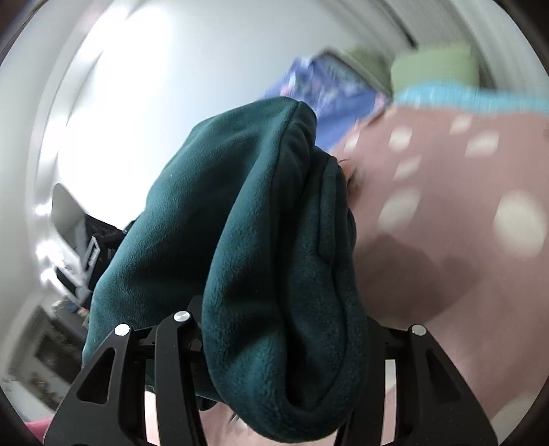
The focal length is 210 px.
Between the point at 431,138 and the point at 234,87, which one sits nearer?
the point at 431,138

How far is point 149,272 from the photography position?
0.097m

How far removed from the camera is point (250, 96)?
1.168 metres

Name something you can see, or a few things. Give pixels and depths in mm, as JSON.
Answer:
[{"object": "pink spotted bedspread", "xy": [446, 223], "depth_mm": 181}]

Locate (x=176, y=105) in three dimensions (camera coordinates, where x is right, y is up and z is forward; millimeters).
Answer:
(-655, 824, 1193)

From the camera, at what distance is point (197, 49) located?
1.009 meters

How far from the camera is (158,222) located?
10.6 centimetres

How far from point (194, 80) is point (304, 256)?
4.981 ft

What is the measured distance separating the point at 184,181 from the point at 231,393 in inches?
4.45

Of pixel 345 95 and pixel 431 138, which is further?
pixel 345 95

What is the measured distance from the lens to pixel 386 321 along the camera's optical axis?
0.571 ft

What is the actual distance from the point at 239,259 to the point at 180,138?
4.910 feet

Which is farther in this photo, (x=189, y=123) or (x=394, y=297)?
(x=189, y=123)

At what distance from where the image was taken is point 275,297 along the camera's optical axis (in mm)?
83

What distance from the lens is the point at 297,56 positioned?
1.045 meters

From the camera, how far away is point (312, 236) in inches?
3.77

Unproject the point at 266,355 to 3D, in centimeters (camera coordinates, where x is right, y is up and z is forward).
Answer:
(-0.1, -4.7, 6.4)
